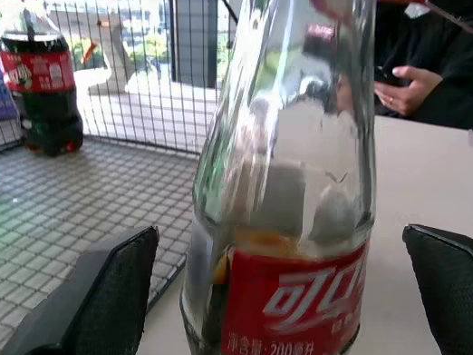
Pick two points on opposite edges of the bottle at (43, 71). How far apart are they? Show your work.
Actual size ≈ 6.2 cm
Edge pixels: (4, 81), (72, 64)
Apparent size = √((72 − 4)² + (81 − 64)²) = 70 px
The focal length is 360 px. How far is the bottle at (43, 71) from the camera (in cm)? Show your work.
Distance = focal length × actual size ÷ apparent size = 360 × 6.2 ÷ 70 = 31.9 cm
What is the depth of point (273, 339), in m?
0.09
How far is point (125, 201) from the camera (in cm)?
29.7
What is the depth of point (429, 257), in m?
0.09
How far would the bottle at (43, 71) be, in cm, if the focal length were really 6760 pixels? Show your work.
Distance = focal length × actual size ÷ apparent size = 6760 × 6.2 ÷ 70 = 598.7 cm
